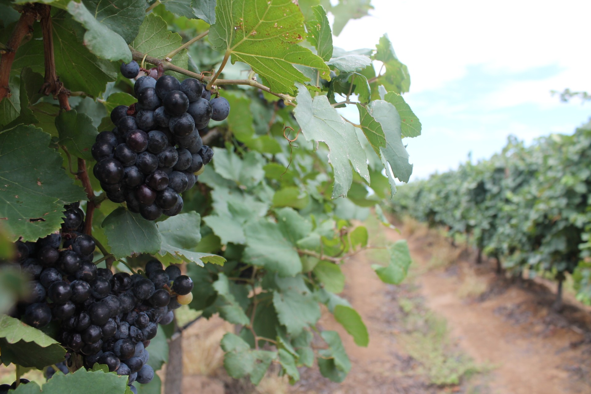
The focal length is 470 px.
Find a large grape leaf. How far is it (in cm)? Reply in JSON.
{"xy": [332, 137], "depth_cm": 39.5}
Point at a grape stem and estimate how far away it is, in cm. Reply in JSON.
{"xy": [185, 45], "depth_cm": 42.9}
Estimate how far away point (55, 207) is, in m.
0.385
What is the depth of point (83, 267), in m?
0.411
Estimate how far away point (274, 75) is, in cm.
42.1
